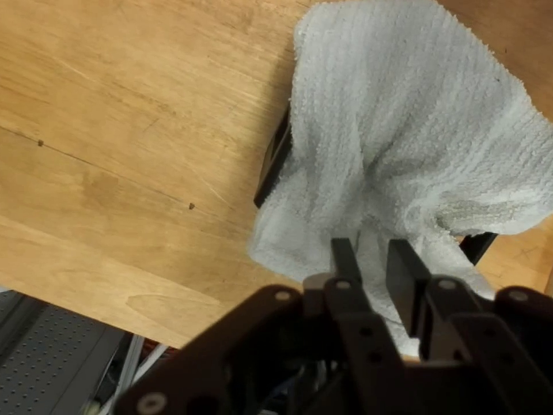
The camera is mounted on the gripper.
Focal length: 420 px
The point at (x=184, y=237) is how far from the camera? 0.388 m
For the log: distance between the point at (x=184, y=237) and the point at (x=232, y=89)? 0.139 m
How do the point at (x=167, y=236) and the point at (x=71, y=363) compare, which is closer to the camera? the point at (x=167, y=236)
Tell me how far into the scene the point at (x=417, y=321) sits, measured from the camera. 0.125 m
Estimate the real-world distance between the point at (x=201, y=51) and the point at (x=417, y=321). 0.281 m
Distance of the point at (x=232, y=89) from the lens? 0.344 m
Say the depth of the point at (x=201, y=51). 0.335 m
